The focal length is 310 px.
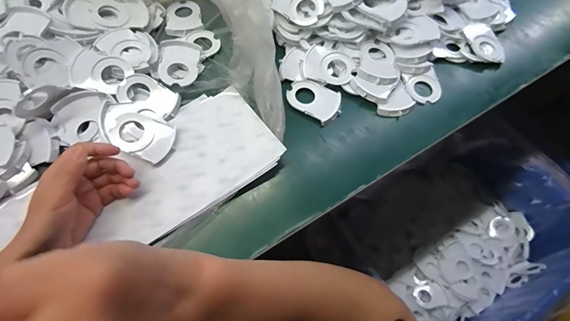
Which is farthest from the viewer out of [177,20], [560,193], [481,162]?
[481,162]

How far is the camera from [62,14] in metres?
0.437

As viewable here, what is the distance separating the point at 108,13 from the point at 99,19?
0.67 inches

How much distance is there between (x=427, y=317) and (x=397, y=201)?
281 mm

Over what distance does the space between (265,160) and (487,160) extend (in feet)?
2.330

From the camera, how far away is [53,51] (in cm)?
40.9

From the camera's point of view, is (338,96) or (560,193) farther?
(560,193)

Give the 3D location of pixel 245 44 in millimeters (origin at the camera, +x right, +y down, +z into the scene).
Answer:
(-57, -166, 438)

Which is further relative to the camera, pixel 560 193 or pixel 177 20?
pixel 560 193

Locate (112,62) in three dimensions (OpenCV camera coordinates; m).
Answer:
(-0.240, -0.137, 0.426)

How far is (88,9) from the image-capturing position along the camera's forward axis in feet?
1.480

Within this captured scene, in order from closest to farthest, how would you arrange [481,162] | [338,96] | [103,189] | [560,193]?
[103,189] < [338,96] < [560,193] < [481,162]

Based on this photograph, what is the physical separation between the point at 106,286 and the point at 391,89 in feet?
1.441

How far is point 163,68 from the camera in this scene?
443 mm

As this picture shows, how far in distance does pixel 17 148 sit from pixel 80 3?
23.5cm

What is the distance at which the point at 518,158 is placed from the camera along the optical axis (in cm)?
76.2

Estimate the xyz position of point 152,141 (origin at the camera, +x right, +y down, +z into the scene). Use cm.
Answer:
(-17.3, -2.5, 39.9)

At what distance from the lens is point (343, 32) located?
47.7 cm

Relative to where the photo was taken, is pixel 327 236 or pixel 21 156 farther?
pixel 327 236

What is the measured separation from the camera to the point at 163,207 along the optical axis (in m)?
0.364

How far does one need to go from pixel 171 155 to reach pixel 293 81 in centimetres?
20.3

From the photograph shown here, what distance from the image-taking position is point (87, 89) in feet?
1.346

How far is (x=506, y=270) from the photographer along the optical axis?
2.547 feet
